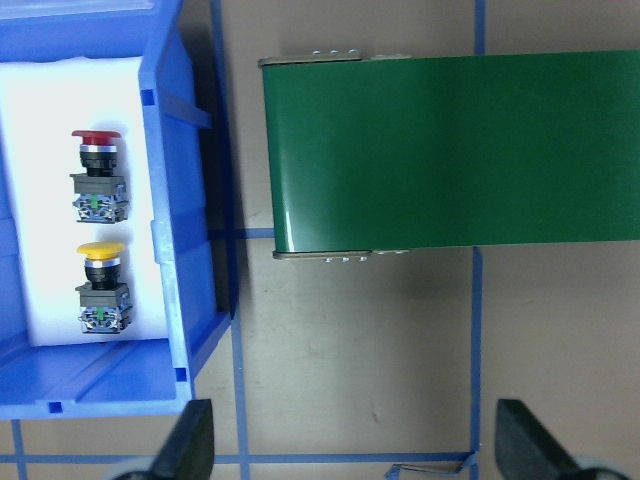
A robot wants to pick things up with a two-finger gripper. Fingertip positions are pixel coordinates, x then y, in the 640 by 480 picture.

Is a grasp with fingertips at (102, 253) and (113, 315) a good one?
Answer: No

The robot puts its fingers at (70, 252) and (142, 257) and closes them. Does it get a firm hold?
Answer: Yes

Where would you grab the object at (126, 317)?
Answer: [[75, 284], [141, 284]]

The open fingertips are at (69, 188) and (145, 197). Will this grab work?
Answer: Yes

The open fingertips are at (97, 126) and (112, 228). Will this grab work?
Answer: Yes

